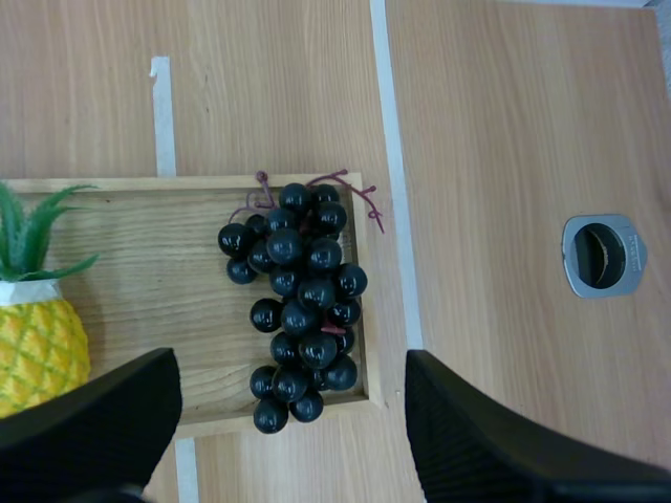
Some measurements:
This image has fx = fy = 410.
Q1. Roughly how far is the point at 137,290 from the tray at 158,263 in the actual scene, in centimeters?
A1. Approx. 2.2 centimeters.

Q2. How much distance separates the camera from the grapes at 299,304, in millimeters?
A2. Approx. 231 millimeters.

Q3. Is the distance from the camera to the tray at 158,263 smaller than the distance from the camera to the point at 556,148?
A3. Yep.

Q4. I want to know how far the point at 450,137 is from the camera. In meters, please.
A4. Approx. 0.324 meters.

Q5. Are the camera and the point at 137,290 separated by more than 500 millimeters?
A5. Nope.

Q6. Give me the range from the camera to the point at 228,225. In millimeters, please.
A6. Approx. 250 millimeters.

